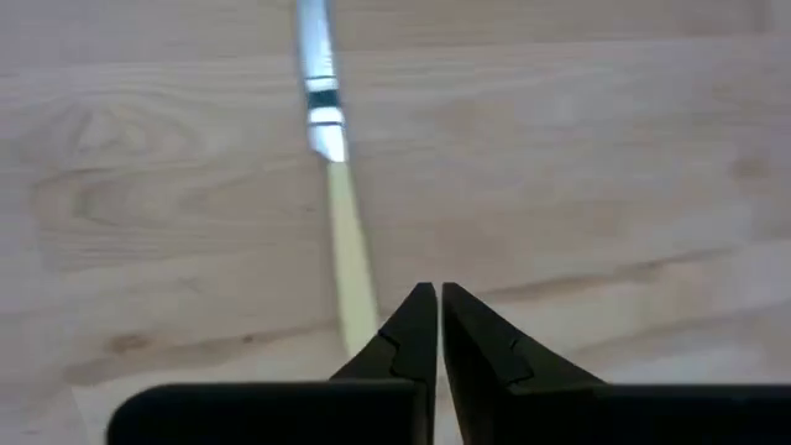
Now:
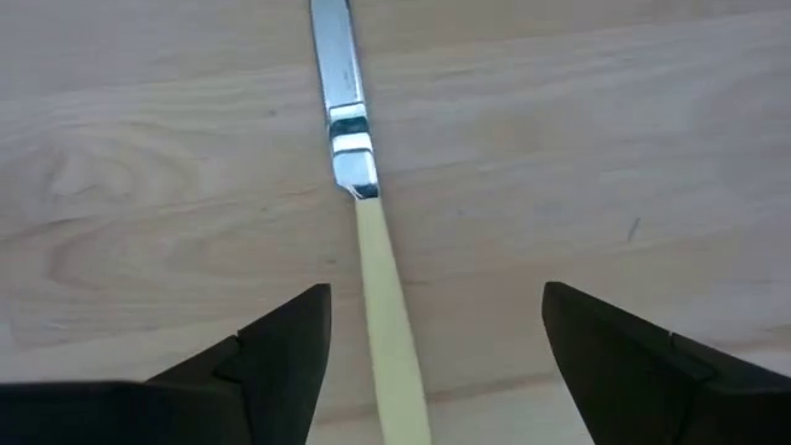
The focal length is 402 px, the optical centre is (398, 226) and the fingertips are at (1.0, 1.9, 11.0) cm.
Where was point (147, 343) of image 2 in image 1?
[157, 269]
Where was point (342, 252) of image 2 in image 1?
[318, 203]
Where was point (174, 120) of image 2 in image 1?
[183, 93]
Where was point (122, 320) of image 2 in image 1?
[138, 251]
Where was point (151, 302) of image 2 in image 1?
[162, 237]
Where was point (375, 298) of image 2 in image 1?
[342, 236]
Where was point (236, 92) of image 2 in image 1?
[234, 73]
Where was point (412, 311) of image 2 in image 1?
[370, 247]
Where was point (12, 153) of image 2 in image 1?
[44, 112]
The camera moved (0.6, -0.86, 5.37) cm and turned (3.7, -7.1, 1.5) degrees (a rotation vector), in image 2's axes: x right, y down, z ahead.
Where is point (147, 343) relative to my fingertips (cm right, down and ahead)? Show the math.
Same point in image 1: (157, 269)
Lens distortion: small
Without the rotation = (157, 269) rotated by (-3.7, 7.1, -1.5) degrees = (220, 297)
Shift in x = 220 - 147 = 73 px
Pixels from centre = 220 - 398 = -178 px
Depth = (focal length · move right - pixels from centre · move ahead) / shift = (402 · 0.6 - (-178) · 5.37) / 73 = (241.2 - (-955.86)) / 73 = 1197.06 / 73 = 16.4 cm
Right of the camera ≈ -10.4 cm
Down from the camera ≈ 4.8 cm
Offset = (right, down, depth) - fingertips = (-10.4, 4.8, 16.4) - (1.0, 1.9, 11.0) = (-11.4, 2.9, 5.4) cm
Between the fingers? no
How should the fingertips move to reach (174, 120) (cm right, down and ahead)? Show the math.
Same point in image 1: (183, 93)
Lens distortion: small
Without the rotation = (183, 93) rotated by (-3.7, 7.1, -1.5) degrees = (244, 132)
Shift in x = 244 - 174 = 70 px
Pixels from centre = 244 - 398 = -154 px
Depth = (focal length · move right - pixels from centre · move ahead) / shift = (402 · 0.6 - (-154) · 5.37) / 70 = (241.2 - (-826.98)) / 70 = 1068.18 / 70 = 15.3 cm
Right of the camera = (x - centre x) · depth / focal length = (174 - 398) · 15.3 / 402 = -8.5 cm
Down from the camera = (y - centre y) · depth / focal length = (120 - 226) · 15.3 / 402 = -4.0 cm
Offset = (right, down, depth) - fingertips = (-8.5, -4.0, 15.3) - (1.0, 1.9, 11.0) = (-9.5, -5.9, 4.3) cm
Between the fingers? no
